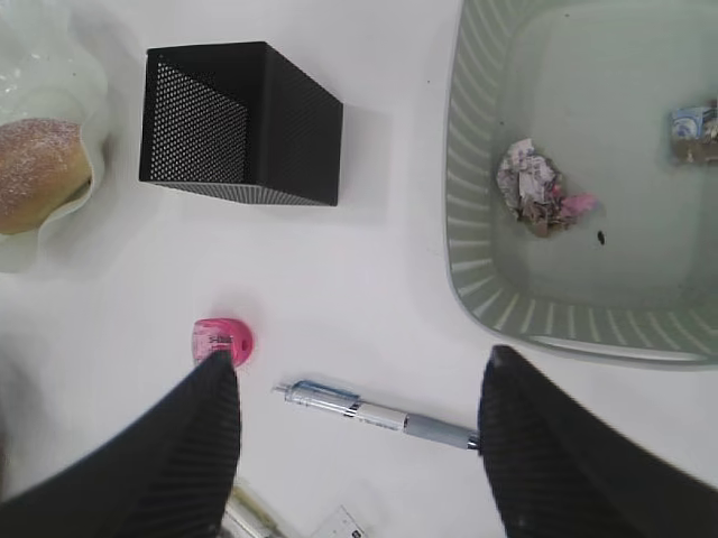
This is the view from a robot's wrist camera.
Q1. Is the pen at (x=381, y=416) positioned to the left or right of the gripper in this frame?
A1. Right

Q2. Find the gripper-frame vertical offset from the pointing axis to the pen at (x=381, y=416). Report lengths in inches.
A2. 6.7 inches down

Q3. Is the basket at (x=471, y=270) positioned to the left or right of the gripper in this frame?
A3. Right

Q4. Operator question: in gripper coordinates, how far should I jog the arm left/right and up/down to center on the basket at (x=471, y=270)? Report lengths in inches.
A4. 2.5 inches to the right, then 2.2 inches down

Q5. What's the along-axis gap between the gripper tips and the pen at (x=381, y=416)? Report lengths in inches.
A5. Around 6.9 inches

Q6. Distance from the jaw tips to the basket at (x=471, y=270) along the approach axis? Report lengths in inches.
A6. Around 6.1 inches

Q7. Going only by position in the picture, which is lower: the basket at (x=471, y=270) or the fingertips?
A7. The fingertips

